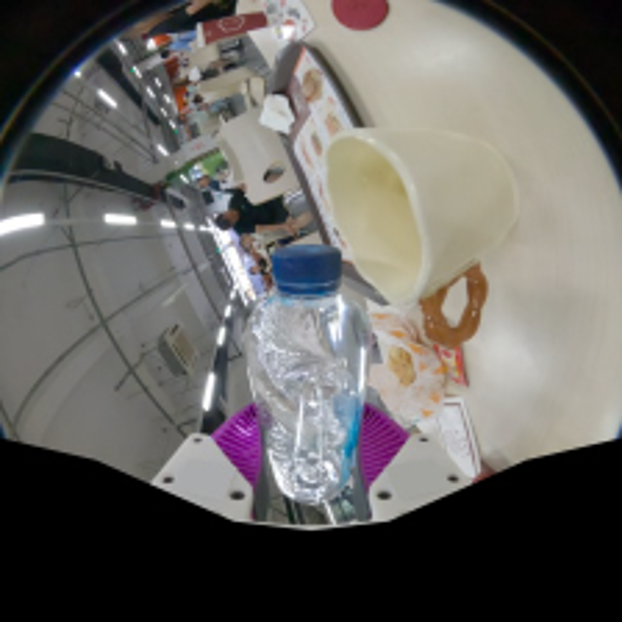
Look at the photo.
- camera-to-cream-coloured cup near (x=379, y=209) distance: 14 centimetres.
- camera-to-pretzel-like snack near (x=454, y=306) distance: 22 centimetres.
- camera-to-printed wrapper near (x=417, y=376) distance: 29 centimetres.
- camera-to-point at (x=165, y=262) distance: 522 centimetres.
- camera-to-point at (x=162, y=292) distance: 477 centimetres.
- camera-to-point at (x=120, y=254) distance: 352 centimetres.
